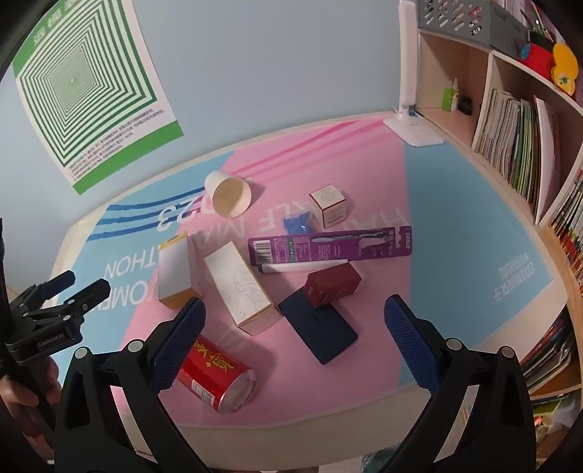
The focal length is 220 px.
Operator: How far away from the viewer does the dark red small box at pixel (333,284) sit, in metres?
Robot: 0.23m.
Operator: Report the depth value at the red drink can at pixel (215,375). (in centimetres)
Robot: 17cm.
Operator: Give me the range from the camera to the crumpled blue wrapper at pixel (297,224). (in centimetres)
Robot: 32cm.
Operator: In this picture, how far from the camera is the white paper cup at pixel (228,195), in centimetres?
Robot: 36cm.
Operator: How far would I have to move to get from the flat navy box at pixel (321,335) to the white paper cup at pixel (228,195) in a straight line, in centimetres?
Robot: 26cm.
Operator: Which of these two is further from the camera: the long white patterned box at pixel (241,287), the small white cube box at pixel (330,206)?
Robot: The small white cube box.
